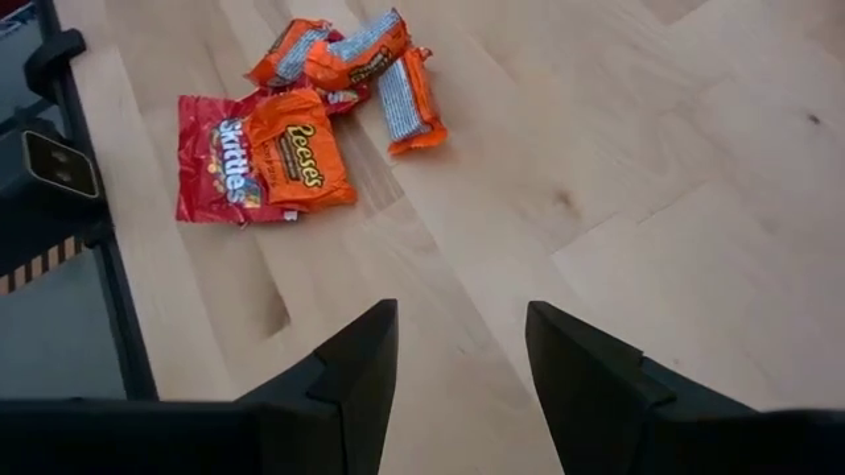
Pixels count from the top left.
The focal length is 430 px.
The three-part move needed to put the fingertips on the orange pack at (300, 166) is 0.086 meters to the left, 0.008 meters up and 0.157 meters forward.
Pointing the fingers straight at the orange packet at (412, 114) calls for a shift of 0.019 meters to the left and 0.037 meters up.
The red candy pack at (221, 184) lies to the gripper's left.
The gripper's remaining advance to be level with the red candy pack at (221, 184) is 0.155 meters.
